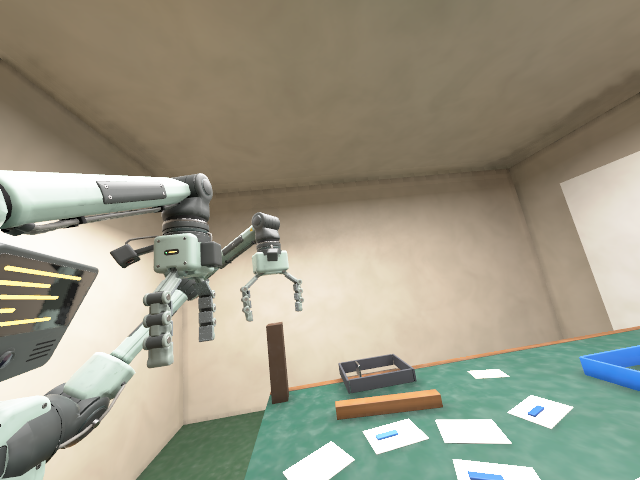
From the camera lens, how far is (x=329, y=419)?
2.267 ft

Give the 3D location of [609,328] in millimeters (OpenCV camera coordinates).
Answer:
(2971, 908, 2321)

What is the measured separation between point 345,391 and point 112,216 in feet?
3.008

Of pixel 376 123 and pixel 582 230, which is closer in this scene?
pixel 376 123

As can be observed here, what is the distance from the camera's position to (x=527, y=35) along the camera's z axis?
133.0cm

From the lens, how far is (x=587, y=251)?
87.07 inches

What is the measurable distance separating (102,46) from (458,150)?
2976mm

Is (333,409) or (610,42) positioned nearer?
(333,409)

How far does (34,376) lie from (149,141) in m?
1.588

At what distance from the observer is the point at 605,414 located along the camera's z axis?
0.560 metres

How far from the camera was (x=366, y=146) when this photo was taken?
222.4 centimetres

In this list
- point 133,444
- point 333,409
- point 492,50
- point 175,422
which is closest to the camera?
point 333,409

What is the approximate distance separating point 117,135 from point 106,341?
146.1 centimetres

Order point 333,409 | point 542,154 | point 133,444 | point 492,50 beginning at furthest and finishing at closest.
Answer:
1. point 542,154
2. point 133,444
3. point 492,50
4. point 333,409

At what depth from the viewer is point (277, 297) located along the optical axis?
2590 mm

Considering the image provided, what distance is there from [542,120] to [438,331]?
239.4 centimetres

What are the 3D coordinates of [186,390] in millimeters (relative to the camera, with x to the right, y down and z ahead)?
(-1374, 1549, 2328)

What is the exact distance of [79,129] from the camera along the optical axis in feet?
4.858

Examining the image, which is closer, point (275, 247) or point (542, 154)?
point (275, 247)

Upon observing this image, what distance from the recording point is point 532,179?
289.9 cm

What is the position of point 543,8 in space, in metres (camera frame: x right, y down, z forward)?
(1.182, -1.225, 1.197)

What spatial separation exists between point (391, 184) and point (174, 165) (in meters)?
2.476

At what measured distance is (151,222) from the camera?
6.949ft
